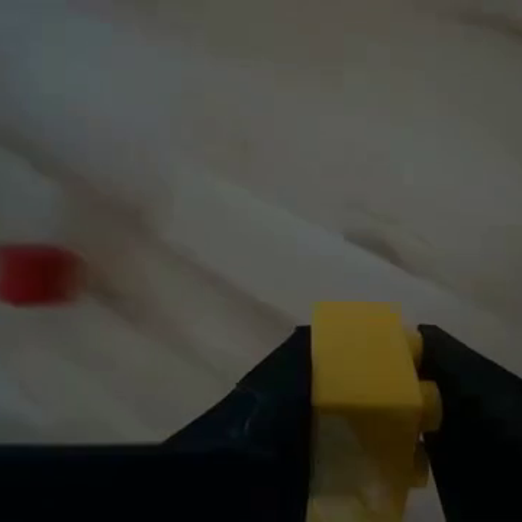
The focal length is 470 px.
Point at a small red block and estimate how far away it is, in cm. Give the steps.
Location: (35, 268)
Edges: (36, 244), (36, 305)
Apparent size = 305 - 244 = 61 px
True size ≈ 3.5 cm
Depth = focal length * true size / apparent size = 470 * 3.5 / 61 = 27.0 cm
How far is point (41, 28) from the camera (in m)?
0.275
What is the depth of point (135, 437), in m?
0.258
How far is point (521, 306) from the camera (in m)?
0.162
